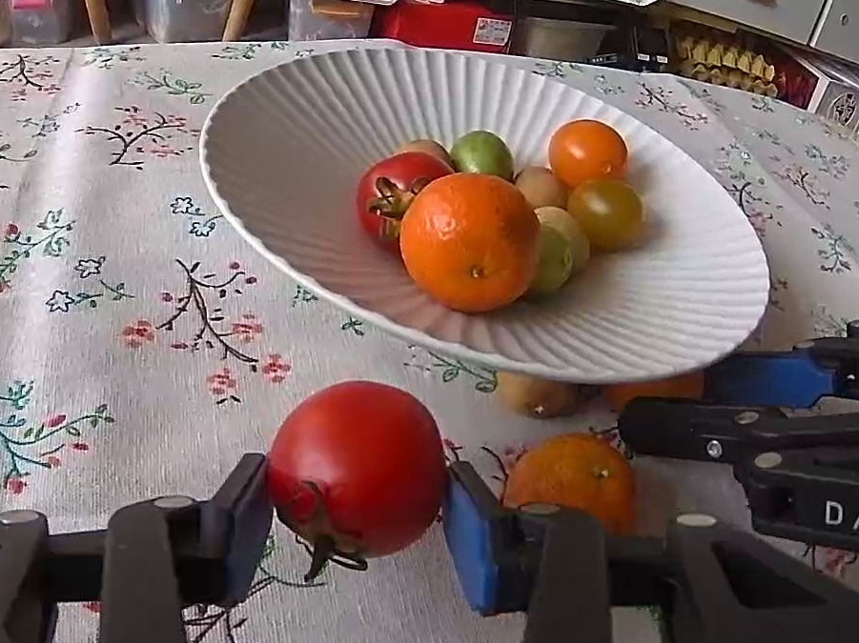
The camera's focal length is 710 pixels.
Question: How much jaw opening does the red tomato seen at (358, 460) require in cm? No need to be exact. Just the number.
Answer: 4

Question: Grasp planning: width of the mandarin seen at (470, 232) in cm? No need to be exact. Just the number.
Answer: 4

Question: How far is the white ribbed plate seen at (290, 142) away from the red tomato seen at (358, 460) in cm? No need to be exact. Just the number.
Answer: 16

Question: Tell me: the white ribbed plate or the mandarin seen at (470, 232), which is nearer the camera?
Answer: mandarin

